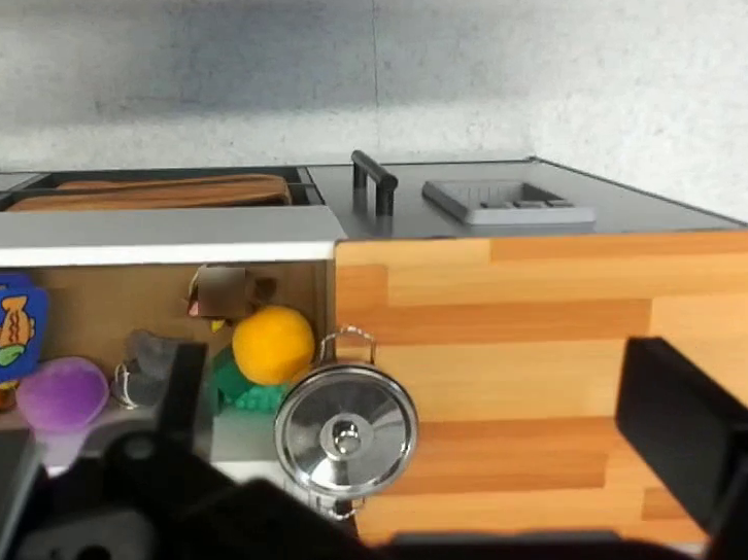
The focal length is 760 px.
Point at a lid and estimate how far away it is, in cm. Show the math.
Location: (347, 420)
Edge pixels: (288, 393), (403, 469)
Size in the image = √((403 − 288)² + (469 − 393)²) = 138 px
Physical size ≈ 9.3 cm
Depth = focal length × physical size ÷ size in the image = 760 × 9.3 ÷ 138 = 51.2 cm
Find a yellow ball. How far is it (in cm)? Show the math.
Location: (274, 335)
Edge pixels: (239, 368), (308, 323)
Size in the image = √((308 − 239)² + (368 − 323)²) = 82 px
Physical size ≈ 6.5 cm
Depth = focal length × physical size ÷ size in the image = 760 × 6.5 ÷ 82 = 60.2 cm
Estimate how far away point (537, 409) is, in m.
0.56
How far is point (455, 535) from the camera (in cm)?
58.4
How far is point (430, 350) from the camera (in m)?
0.55
